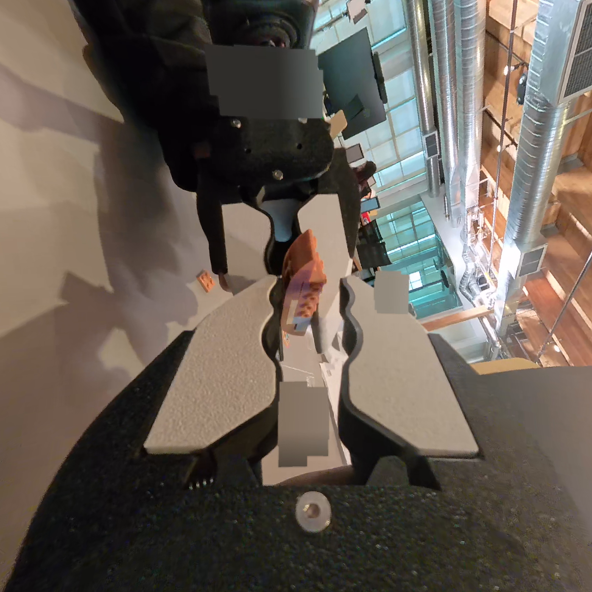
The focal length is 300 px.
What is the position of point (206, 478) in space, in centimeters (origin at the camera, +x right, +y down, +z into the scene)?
(-1.9, 3.9, 6.6)

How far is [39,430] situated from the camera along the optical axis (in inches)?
5.37

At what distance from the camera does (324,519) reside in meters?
0.049

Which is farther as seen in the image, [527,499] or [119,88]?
[119,88]

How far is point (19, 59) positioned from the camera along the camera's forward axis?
192 millimetres

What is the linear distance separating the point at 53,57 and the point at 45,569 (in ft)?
0.948

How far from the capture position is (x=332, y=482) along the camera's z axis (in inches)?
10.77

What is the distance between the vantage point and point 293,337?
41.0 cm

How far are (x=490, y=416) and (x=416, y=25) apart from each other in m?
6.809

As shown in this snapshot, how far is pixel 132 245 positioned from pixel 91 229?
0.028 m

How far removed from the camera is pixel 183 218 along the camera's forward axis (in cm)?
28.7

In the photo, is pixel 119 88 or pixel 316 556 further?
pixel 119 88

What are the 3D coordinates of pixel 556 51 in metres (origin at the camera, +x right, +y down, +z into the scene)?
(1.923, -1.787, 2.171)

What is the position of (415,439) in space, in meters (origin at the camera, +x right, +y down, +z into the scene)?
(0.026, 0.031, 0.063)

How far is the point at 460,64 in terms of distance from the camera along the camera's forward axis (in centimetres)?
422.2

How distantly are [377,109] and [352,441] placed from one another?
567.8cm

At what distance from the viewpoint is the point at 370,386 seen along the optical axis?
0.075 metres

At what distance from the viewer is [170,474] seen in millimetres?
59

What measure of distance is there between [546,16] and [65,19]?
3.330m

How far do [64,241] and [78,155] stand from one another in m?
0.069
